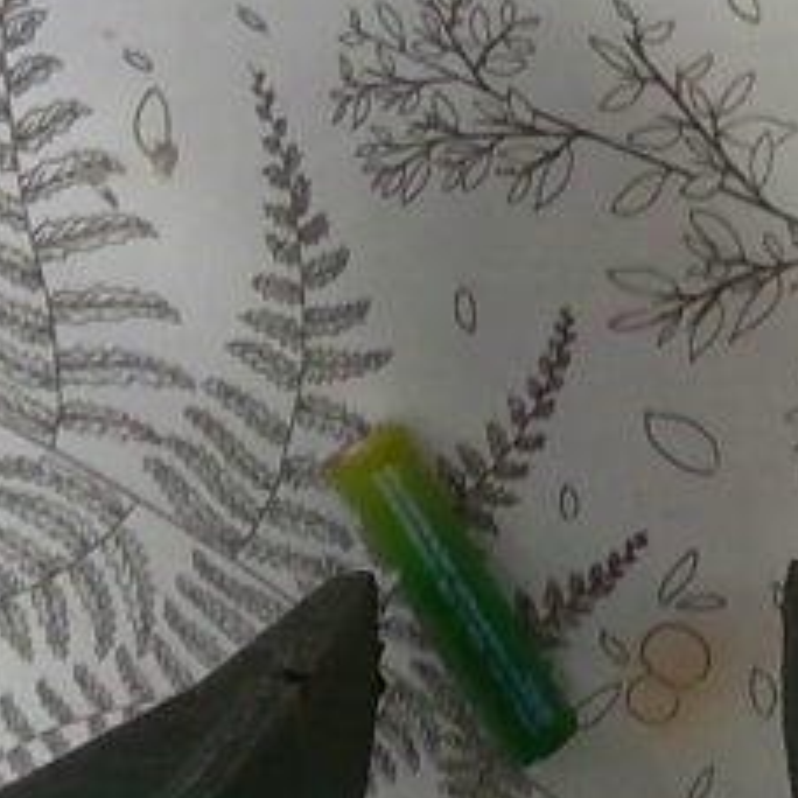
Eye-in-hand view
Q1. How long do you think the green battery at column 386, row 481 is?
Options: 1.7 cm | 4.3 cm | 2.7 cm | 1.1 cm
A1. 4.3 cm

